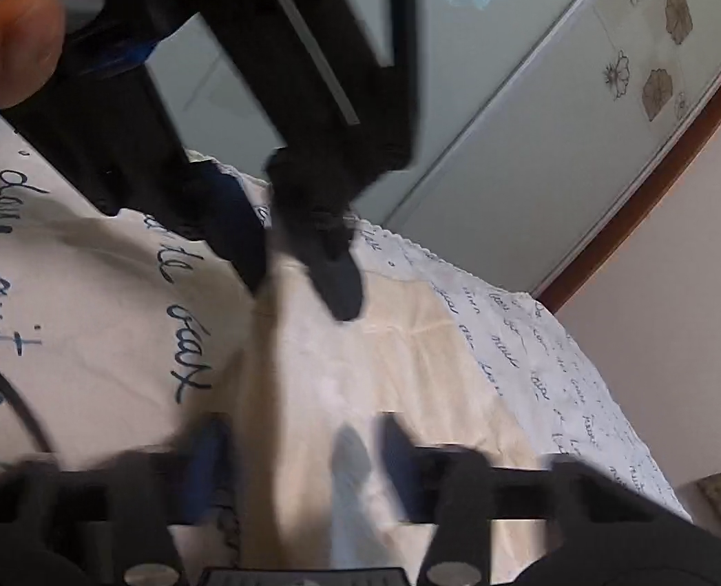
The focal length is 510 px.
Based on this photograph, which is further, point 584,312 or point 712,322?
point 584,312

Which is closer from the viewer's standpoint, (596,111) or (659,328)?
(596,111)

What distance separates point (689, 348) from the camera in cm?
132.1

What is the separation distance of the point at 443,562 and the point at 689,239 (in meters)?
1.678

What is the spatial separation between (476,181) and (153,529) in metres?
1.048

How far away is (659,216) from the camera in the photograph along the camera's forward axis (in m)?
1.447

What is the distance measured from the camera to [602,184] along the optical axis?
1.359 m

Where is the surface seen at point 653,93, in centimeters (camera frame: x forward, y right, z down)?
(116.3, 80.0, -53.7)

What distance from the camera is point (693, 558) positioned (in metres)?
0.054

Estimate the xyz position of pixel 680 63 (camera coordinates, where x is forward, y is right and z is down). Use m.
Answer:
(1.131, 0.898, -0.634)

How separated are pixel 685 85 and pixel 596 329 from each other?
0.817 m

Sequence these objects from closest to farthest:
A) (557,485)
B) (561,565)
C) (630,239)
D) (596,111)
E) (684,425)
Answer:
(561,565)
(557,485)
(596,111)
(684,425)
(630,239)

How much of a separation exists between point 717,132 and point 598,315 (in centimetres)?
74.9

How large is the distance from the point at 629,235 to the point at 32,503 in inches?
67.91

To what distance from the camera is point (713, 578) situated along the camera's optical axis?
0.049 meters

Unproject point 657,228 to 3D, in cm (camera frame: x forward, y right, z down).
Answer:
(144.7, 95.1, -21.0)

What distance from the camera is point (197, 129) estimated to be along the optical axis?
0.650 m

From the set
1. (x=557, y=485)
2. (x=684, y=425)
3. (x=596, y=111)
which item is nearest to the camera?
(x=557, y=485)

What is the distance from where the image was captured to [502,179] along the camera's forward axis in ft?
3.555

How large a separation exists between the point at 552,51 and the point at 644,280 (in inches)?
34.72

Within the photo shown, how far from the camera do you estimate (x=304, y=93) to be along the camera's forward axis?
116 mm

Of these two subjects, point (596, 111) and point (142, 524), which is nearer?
point (142, 524)

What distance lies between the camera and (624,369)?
1.443 m
